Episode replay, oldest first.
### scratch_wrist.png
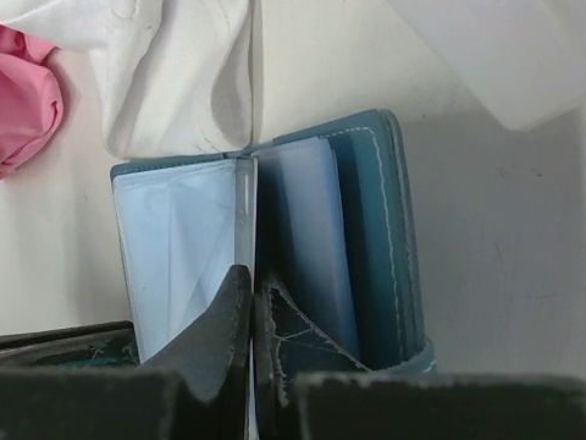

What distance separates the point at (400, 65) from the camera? ~137 millimetres
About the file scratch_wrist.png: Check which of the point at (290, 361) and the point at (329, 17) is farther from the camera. The point at (329, 17)
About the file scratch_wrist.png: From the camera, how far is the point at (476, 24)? ~79 millimetres
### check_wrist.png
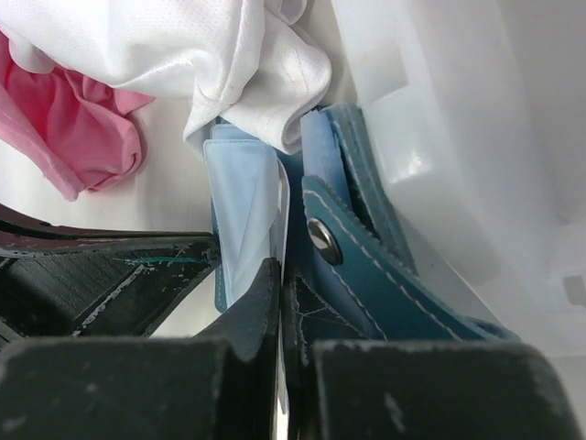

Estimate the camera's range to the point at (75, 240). ~166 millimetres
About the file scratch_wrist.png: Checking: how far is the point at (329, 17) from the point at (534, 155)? ~66 millimetres
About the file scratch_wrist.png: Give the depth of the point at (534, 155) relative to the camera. ~120 millimetres
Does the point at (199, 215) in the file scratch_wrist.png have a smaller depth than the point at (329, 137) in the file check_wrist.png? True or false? False
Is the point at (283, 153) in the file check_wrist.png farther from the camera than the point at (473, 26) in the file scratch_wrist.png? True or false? True
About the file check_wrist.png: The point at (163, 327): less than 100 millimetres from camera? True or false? False
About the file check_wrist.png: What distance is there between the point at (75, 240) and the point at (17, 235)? ~21 millimetres
